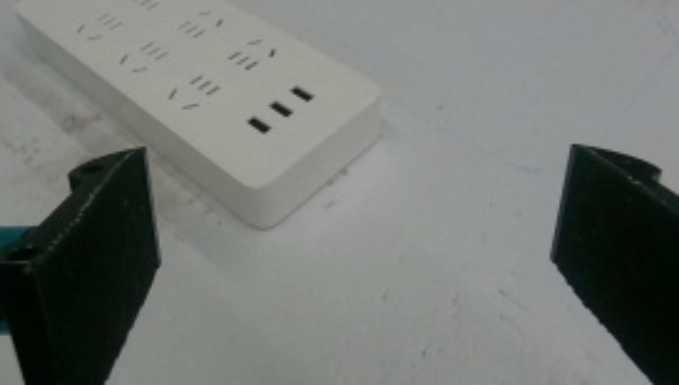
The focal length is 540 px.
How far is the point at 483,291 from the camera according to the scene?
223 mm

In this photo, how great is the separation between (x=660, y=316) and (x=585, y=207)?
0.083 feet

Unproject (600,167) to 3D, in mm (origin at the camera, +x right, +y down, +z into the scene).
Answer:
(47, -4, 99)

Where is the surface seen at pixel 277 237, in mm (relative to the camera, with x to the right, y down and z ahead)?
(-28, 20, 240)

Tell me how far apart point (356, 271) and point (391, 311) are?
0.023 meters

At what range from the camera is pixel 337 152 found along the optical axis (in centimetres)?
25.1

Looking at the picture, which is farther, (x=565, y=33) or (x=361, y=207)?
(x=565, y=33)

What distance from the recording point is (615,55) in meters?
0.323

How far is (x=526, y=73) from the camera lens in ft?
1.030

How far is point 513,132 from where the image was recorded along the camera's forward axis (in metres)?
0.283

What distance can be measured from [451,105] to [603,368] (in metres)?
0.151

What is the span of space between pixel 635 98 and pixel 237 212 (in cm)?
22.2

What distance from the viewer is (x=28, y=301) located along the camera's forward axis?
0.069 metres

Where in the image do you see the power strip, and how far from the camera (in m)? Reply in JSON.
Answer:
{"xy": [200, 78], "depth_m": 0.265}

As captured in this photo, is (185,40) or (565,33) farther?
(565,33)

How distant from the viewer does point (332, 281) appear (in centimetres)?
22.5

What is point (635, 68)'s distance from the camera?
1.039ft

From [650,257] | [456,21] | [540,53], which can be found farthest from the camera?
[456,21]
